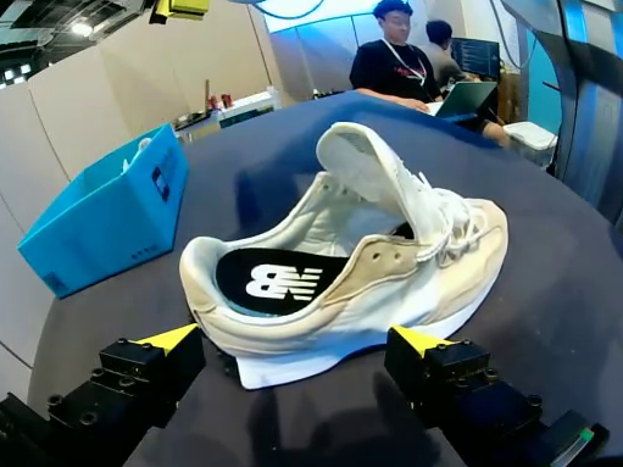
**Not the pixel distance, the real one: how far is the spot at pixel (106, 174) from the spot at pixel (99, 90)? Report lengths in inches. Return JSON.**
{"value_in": 82.3}

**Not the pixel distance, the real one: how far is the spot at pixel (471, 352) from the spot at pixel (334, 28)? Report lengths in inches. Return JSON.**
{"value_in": 86.9}

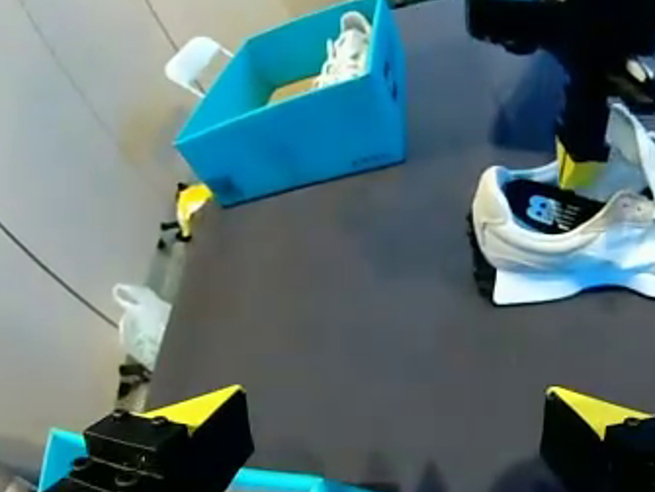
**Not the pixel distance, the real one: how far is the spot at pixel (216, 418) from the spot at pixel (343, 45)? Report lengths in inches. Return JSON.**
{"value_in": 25.1}

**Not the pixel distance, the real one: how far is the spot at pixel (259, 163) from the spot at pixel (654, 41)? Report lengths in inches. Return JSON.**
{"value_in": 19.5}

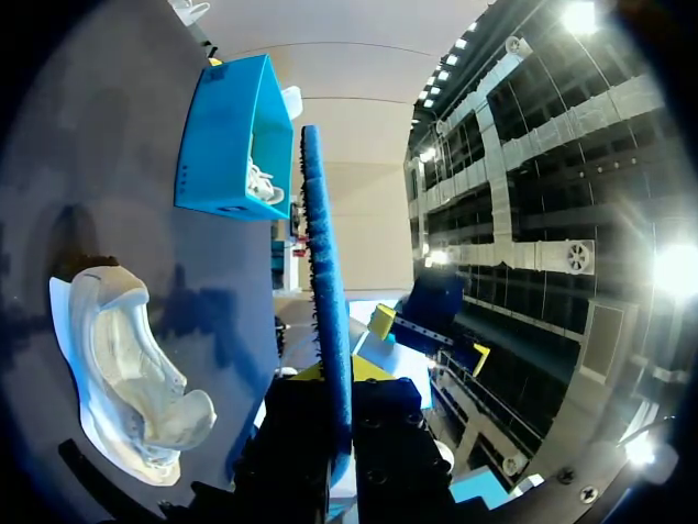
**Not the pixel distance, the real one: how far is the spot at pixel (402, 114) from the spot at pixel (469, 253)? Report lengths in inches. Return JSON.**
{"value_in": 182.6}

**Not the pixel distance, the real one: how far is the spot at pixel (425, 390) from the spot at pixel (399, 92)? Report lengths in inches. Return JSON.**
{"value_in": 108.1}

